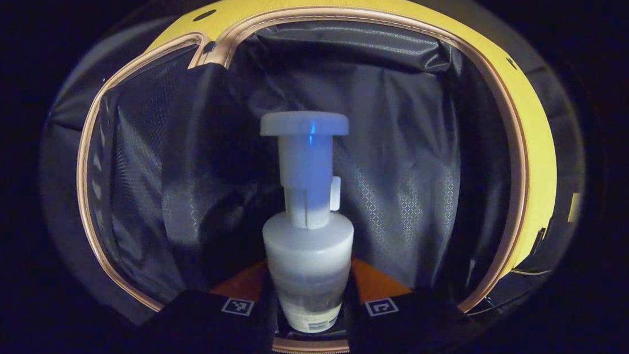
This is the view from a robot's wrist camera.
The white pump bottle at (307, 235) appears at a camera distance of 0.075 meters.
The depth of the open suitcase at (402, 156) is 0.124 meters.
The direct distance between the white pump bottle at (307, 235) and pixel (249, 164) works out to 0.073 meters.
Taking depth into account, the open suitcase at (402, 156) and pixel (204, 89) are 0.144 meters apart.
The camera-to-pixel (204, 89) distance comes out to 0.083 meters.
